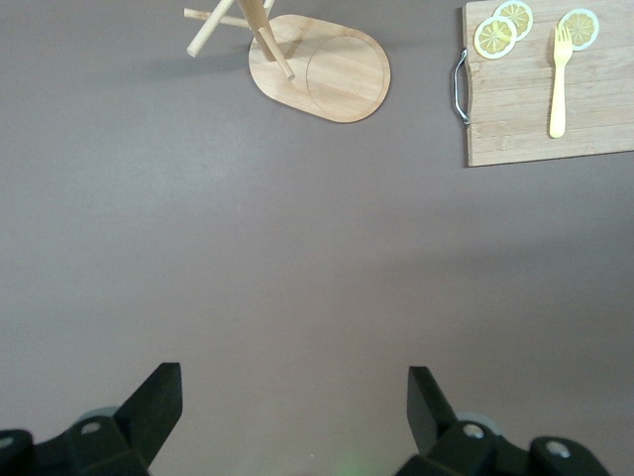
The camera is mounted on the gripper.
Measured in 3D, the distance from the spot at [395, 331] to the rack near [327, 69] is 437 millimetres.
Measured in 3D, the distance from the spot at [108, 456] to the spot at [567, 436] is 827 millimetres.
Measured in 3D, the distance from the spot at [190, 254] to the spot at [475, 397] is 552 millimetres.
